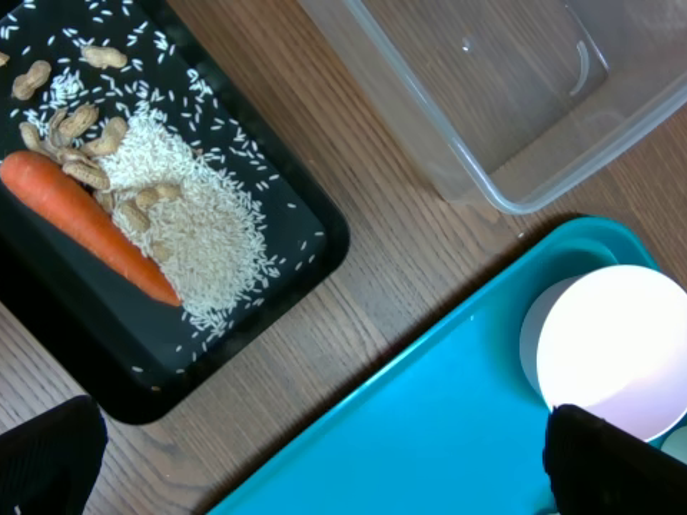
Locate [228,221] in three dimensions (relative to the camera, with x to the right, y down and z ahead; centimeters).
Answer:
(-7.7, -2.4, 30.8)

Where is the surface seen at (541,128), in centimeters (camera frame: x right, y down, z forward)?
(14.4, -9.4, 34.3)

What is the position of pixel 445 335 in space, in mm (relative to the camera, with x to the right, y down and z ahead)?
(73, 56, 336)

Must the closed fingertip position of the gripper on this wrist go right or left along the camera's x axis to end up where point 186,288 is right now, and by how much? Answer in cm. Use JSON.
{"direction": "left", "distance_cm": 9.9}

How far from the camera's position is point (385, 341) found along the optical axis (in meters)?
0.335

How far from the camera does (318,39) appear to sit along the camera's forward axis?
317mm

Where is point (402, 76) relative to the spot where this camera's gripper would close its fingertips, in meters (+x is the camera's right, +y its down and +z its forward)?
(0.034, -0.124, 0.137)

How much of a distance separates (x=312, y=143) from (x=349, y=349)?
0.147m

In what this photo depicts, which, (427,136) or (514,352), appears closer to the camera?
(427,136)

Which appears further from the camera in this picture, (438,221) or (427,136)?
(438,221)

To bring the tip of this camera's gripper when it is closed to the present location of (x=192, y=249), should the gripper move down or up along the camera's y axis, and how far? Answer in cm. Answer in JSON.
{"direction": "up", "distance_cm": 3.9}

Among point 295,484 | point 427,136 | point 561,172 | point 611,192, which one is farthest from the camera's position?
point 611,192

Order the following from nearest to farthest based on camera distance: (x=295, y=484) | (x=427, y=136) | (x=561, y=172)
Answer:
1. (x=561, y=172)
2. (x=427, y=136)
3. (x=295, y=484)

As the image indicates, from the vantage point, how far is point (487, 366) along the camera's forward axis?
342 millimetres

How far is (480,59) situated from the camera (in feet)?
1.094

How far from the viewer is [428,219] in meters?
0.335

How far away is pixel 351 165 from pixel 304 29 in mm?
98

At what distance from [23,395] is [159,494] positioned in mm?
115

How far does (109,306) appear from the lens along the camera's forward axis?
0.304 metres

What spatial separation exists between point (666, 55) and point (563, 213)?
116 millimetres

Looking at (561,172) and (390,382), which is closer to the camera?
(561,172)

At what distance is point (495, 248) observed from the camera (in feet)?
1.126

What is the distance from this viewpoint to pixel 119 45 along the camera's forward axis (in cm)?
29.7

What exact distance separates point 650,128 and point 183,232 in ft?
0.903

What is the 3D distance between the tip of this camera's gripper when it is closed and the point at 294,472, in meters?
0.262

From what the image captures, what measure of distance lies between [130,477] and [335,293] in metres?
0.191

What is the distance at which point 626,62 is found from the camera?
1.086ft
